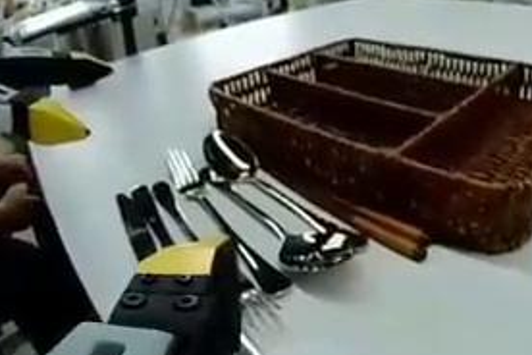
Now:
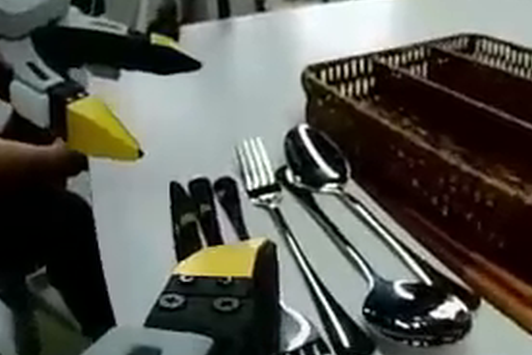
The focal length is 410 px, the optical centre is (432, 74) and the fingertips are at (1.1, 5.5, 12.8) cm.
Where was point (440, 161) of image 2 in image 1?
[323, 138]
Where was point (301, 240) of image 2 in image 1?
[227, 218]
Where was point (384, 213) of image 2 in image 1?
[287, 189]
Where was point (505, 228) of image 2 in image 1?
[382, 184]
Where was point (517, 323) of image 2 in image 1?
[398, 252]
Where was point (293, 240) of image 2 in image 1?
[220, 219]
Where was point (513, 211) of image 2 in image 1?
[381, 166]
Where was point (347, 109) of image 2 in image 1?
[249, 112]
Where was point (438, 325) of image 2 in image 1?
[328, 253]
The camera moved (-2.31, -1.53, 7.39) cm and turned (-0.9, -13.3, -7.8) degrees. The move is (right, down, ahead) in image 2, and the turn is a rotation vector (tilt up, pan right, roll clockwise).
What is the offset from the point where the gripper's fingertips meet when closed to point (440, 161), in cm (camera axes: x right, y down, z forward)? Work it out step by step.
In image 1: (323, 138)
Lens distortion: small
Corrected for the turn = (323, 138) rotated by (0.9, 13.3, 7.8) degrees = (414, 121)
Shift in y = 121 - 161 = -40 px
Pixels from centre = 121 - 74 = 47 px
Depth = (focal length × move down - pixels from centre × move ahead) / shift = (410 × (-1.53) - 47 × 7.39) / (-40) = (-627.3 - 347.33) / (-40) = -974.63 / (-40) = 24.4 cm
Right of the camera = (x - centre x) × depth / focal length = (440 - 432) × 24.4 / 410 = 0.5 cm
Down from the camera = (y - centre y) × depth / focal length = (161 - 74) × 24.4 / 410 = 5.2 cm
Offset = (right, down, depth) - fingertips = (0.5, 5.2, 24.4) - (1.1, 5.5, 12.8) = (-0.6, -0.3, 11.6) cm
Between the fingers? no
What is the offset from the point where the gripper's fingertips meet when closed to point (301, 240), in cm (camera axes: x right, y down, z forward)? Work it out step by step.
In image 1: (227, 218)
Lens distortion: significant, but it mostly cancels in the depth
Corrected for the turn = (227, 218) rotated by (0.9, 13.3, 7.8) degrees = (321, 179)
Shift in y = 179 - 240 = -61 px
Pixels from centre = 179 - 74 = 105 px
Depth = (focal length × move down - pixels from centre × move ahead) / shift = (410 × (-1.53) - 105 × 7.39) / (-61) = (-627.3 - 775.95) / (-61) = -1403.25 / (-61) = 23.0 cm
Right of the camera ≈ -8.1 cm
Down from the camera ≈ 10.3 cm
Offset = (right, down, depth) - fingertips = (-8.1, 10.3, 23.0) - (1.1, 5.5, 12.8) = (-9.2, 4.8, 10.2) cm
Between the fingers? no
